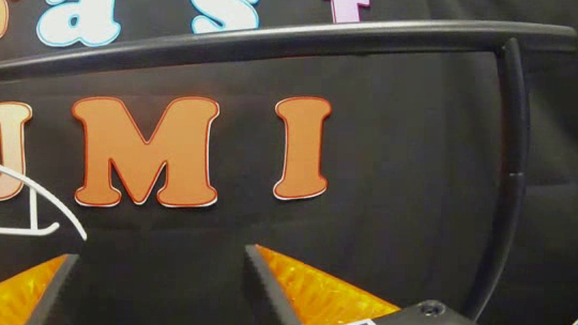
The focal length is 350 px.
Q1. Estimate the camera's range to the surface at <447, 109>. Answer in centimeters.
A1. 119.2 cm.

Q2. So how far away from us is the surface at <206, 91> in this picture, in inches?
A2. 33.8 in.

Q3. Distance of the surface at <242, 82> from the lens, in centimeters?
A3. 89.7 cm.

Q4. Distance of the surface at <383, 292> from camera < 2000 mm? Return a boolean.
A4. True

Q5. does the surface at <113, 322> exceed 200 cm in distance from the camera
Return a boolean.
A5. False

